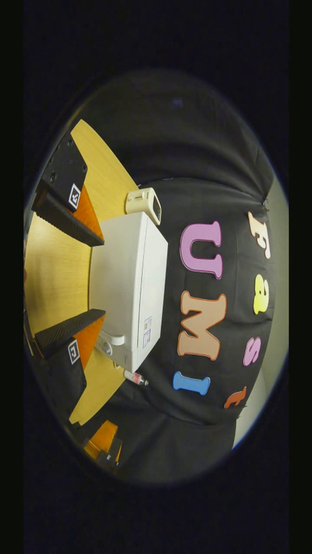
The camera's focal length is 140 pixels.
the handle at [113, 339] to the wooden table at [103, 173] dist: 550 mm
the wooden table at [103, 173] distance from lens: 375 mm
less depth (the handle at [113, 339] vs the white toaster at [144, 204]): The handle
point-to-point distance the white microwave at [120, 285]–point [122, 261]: 57 mm
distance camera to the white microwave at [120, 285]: 310 mm
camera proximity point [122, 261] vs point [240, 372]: Point [122, 261]
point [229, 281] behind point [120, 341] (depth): 292 mm
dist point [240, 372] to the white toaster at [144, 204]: 1030 mm
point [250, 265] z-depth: 564 mm
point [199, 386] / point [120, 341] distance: 686 mm
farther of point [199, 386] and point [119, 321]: Point [199, 386]
